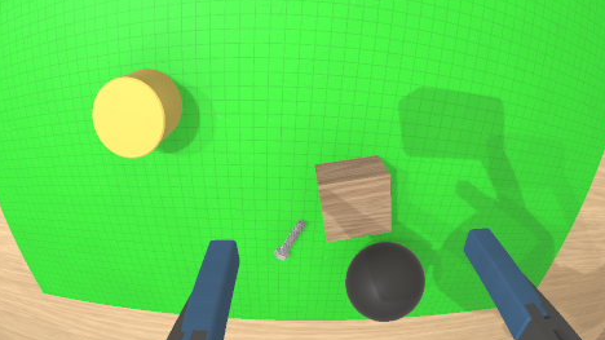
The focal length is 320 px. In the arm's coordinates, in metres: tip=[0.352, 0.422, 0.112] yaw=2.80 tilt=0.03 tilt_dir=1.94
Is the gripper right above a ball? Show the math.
Ball: pixel (385, 282)
Where the gripper would land: (323, 128)
Offset right in the picture ≈ 0.034 m
Offset up in the picture ≈ -0.081 m
Picture right, in the arm's axes = (cos(yaw), sin(yaw)) = (cos(2.80), sin(2.80)) = (-0.942, 0.335)
Picture up, in the arm's axes = (-sin(yaw), cos(yaw)) = (-0.335, -0.942)
Move = offset right · picture right + offset up · picture up = 0.034 · (-0.942, 0.335) + (-0.081) · (-0.335, -0.942) = (-0.005, 0.088) m
New position = tip + move = (0.352, 0.422) + (-0.005, 0.088) = (0.347, 0.510) m
Distance to move = √((-0.005)² + 0.088²) = 0.088 m
Lined up (within 0.02 m)? 0.088 ≥ 0.02, so no
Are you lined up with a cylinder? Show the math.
Cylinder: pixel (136, 113)
Where the gripper would land: (323, 128)
Offset right in the picture ≈ -0.099 m
Offset up in the picture ≈ 0.027 m
Picture right, in the arm's axes = (cos(yaw), sin(yaw)) = (cos(2.80), sin(2.80)) = (-0.942, 0.335)
Picture up, in the arm's axes = (-sin(yaw), cos(yaw)) = (-0.335, -0.942)
Move = offset right · picture right + offset up · picture up = -0.099 · (-0.942, 0.335) + 0.027 · (-0.335, -0.942) = (0.084, -0.059) m
New position = tip + move = (0.352, 0.422) + (0.084, -0.059) = (0.436, 0.363) m
Distance to move = √(0.084² + (-0.059)²) = 0.103 m
Lined up (within 0.02 m)? 0.103 ≥ 0.02, so no
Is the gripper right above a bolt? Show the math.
Bolt: pixel (288, 241)
Where the gripper would land: (323, 128)
Offset right in the picture ≈ -0.025 m
Offset up in the picture ≈ -0.077 m
Picture right, in the arm's axes = (cos(yaw), sin(yaw)) = (cos(2.80), sin(2.80)) = (-0.942, 0.335)
Picture up, in the arm's axes = (-sin(yaw), cos(yaw)) = (-0.335, -0.942)
Move = offset right · picture right + offset up · picture up = -0.025 · (-0.942, 0.335) + (-0.077) · (-0.335, -0.942) = (0.049, 0.064) m
New position = tip + move = (0.352, 0.422) + (0.049, 0.064) = (0.401, 0.486) m
Distance to move = √(0.049² + 0.064²) = 0.081 m
Lined up (within 0.02 m)? 0.081 ≥ 0.02, so no
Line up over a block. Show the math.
Block: pixel (354, 198)
Where the gripper would land: (323, 128)
Offset right in the picture ≈ 0.015 m
Offset up in the picture ≈ -0.032 m
Picture right, in the arm's axes = (cos(yaw), sin(yaw)) = (cos(2.80), sin(2.80)) = (-0.942, 0.335)
Picture up, in the arm's axes = (-sin(yaw), cos(yaw)) = (-0.335, -0.942)
Move = offset right · picture right + offset up · picture up = 0.015 · (-0.942, 0.335) + (-0.032) · (-0.335, -0.942) = (-0.003, 0.035) m
New position = tip + move = (0.352, 0.422) + (-0.003, 0.035) = (0.349, 0.457) m
Distance to move = √((-0.003)² + 0.035²) = 0.035 m
Lined up before the move (within 0.02 m)? 0.035 ≥ 0.02, so no
